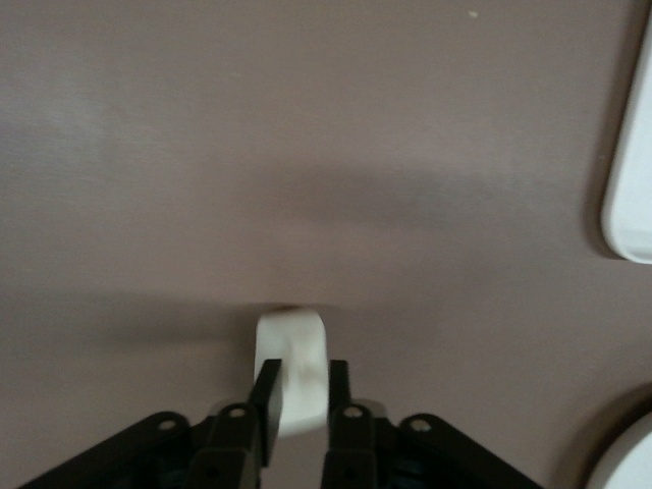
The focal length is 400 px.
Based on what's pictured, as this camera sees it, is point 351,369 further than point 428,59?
Yes

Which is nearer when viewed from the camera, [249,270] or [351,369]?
[249,270]

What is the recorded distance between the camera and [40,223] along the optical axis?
0.199m

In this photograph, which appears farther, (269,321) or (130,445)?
(269,321)

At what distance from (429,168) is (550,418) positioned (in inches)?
8.15

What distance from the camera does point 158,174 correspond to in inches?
8.05

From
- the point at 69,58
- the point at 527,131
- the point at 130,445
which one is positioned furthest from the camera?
the point at 527,131

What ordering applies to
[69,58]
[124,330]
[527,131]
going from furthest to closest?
[527,131] > [124,330] > [69,58]

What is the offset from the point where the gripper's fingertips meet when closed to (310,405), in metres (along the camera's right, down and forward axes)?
(0.001, 0.013, 0.024)

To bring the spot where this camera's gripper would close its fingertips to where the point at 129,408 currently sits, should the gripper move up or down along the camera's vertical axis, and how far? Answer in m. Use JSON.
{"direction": "down", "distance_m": 0.030}

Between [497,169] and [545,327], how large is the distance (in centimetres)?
11.6

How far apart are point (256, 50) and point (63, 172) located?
0.377 ft

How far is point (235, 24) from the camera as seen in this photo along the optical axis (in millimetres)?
197

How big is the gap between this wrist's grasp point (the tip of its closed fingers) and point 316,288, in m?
0.079

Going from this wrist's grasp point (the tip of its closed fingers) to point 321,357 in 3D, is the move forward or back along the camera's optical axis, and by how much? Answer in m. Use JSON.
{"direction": "forward", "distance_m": 0.041}

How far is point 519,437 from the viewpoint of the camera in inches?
11.19

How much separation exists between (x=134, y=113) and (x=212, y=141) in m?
0.039

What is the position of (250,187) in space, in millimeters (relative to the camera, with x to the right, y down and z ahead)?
(-43, -33, 214)

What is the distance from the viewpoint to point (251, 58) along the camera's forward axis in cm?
20.1

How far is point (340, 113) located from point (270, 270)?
9.5 centimetres

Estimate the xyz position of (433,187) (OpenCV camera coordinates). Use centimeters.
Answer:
(6.2, -3.6, 23.4)

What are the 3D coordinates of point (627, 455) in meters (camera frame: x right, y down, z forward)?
(0.220, 0.153, 0.290)

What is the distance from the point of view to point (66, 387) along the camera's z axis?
0.218 meters

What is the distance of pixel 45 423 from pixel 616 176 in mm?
372

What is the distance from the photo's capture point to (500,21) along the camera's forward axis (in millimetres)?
221

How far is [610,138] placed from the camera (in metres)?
0.249

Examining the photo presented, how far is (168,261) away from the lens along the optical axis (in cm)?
21.4
